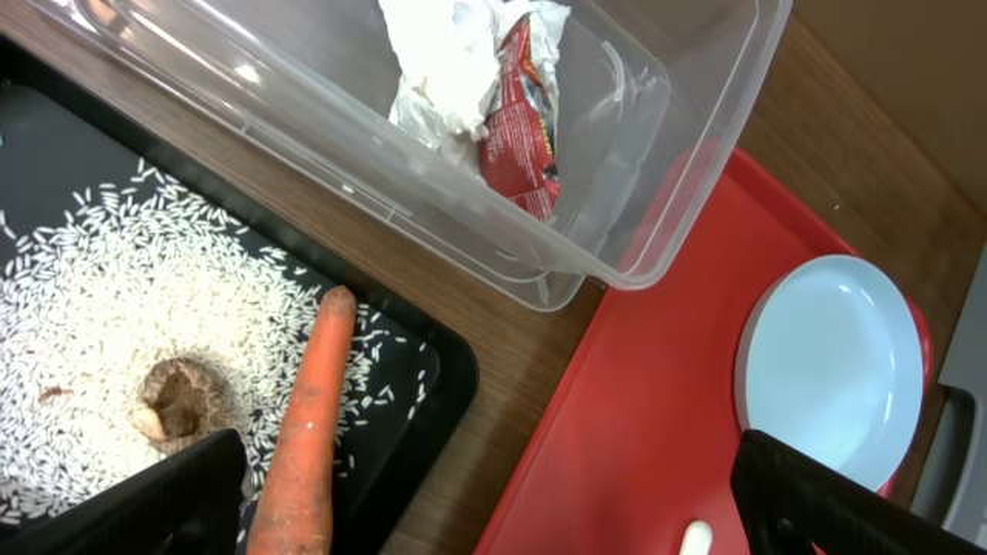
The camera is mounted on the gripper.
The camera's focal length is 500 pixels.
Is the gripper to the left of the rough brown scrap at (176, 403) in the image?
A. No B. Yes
A
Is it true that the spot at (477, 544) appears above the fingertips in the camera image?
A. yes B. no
B
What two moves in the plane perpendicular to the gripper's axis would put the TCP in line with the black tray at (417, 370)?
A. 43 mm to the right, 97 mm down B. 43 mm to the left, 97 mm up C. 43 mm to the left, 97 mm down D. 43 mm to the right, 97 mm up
C
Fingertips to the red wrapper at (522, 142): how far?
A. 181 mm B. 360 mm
A
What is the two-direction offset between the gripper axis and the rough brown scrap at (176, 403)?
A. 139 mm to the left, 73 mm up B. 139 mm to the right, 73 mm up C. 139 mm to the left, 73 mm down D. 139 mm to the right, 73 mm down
C
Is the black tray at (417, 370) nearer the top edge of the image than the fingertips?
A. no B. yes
B
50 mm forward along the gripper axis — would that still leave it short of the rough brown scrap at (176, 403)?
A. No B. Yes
B
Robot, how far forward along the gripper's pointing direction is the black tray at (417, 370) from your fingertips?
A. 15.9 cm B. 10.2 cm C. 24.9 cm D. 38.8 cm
A
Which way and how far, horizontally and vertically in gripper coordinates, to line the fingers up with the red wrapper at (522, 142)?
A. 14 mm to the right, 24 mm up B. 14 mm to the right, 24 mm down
A
